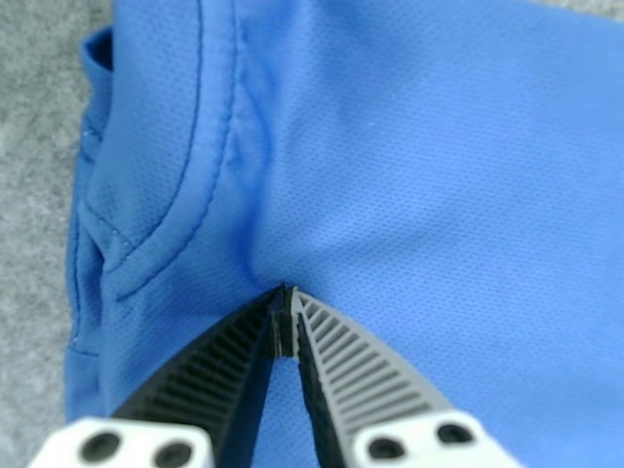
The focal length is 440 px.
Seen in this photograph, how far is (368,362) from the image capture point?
0.09 m

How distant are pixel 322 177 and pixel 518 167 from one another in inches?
2.37

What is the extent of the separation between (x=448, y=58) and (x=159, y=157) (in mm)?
85

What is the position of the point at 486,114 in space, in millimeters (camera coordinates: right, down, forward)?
(53, -34, 131)

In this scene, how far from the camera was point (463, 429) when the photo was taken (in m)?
0.07

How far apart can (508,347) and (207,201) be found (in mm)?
106

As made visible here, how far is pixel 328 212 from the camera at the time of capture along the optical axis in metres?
0.13

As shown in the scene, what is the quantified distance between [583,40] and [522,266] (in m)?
0.07

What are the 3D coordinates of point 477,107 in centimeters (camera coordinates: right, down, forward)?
(5.1, -3.6, 13.1)

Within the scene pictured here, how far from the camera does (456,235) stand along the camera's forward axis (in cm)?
13.5

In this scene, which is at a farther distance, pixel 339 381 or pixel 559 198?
pixel 559 198

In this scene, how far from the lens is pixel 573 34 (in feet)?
0.41

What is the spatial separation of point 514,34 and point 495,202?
48 millimetres

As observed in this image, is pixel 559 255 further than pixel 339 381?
Yes

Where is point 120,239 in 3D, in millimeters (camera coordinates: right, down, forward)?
(-51, 3, 123)

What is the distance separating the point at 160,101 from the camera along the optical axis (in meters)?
0.11

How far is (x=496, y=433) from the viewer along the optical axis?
0.15 meters

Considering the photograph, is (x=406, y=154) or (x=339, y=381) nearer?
(x=339, y=381)

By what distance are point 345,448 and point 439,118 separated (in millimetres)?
94

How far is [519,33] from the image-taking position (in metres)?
0.13

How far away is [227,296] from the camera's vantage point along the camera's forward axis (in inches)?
5.24
